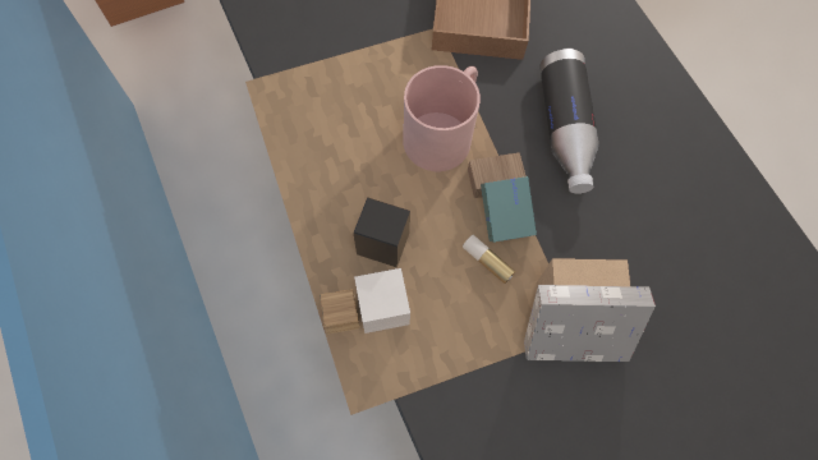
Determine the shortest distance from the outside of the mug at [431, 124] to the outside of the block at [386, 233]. around 95 mm
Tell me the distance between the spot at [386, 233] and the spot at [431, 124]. around 210 mm
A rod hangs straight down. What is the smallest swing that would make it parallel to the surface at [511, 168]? around 90°
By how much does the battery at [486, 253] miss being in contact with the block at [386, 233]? around 69 mm
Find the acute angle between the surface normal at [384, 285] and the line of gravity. around 0°
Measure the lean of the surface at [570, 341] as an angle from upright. around 23°
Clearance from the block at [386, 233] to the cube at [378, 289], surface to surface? around 19 mm
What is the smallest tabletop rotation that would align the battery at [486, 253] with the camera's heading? around 49°
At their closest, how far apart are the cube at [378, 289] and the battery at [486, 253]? around 89 mm
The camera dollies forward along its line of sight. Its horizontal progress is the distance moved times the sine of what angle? around 22°
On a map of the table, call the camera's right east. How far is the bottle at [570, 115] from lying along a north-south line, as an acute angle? around 5°
